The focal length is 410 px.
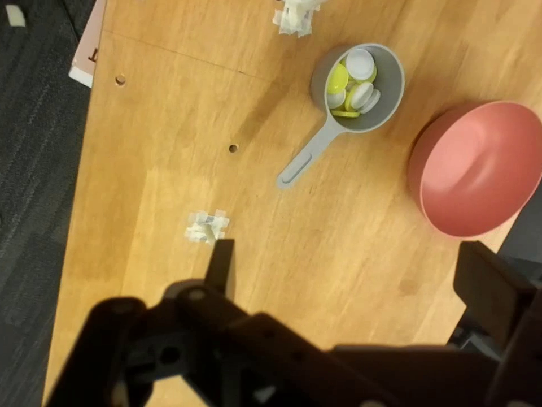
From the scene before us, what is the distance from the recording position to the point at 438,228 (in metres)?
0.517

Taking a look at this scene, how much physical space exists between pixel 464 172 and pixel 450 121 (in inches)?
4.62

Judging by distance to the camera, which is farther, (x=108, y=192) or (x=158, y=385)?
(x=158, y=385)

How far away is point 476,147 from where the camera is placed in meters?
0.546

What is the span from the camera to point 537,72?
1.732ft

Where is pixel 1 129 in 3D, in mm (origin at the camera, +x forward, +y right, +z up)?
(1058, -693, 191)

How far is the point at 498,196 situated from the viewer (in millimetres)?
548

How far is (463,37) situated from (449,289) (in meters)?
0.370

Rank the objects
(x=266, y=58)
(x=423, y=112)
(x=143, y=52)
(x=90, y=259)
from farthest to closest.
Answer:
1. (x=423, y=112)
2. (x=90, y=259)
3. (x=266, y=58)
4. (x=143, y=52)

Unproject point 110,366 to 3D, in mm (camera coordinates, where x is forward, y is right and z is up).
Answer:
(86, -34, -34)

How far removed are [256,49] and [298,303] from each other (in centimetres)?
33.6

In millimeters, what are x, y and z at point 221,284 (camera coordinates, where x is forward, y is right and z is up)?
(125, -15, -24)

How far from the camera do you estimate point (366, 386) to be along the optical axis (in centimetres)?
7.4

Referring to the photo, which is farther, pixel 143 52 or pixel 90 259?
pixel 90 259

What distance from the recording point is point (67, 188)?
1.159m

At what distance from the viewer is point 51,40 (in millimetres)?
1010

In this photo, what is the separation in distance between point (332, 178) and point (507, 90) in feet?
0.823

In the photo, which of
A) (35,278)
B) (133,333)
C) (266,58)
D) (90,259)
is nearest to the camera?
(133,333)

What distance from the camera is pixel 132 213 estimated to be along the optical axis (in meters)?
0.458

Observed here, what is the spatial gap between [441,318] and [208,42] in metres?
0.545

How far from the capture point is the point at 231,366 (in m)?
0.094

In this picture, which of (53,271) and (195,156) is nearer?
(195,156)

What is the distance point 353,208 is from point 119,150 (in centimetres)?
29.2
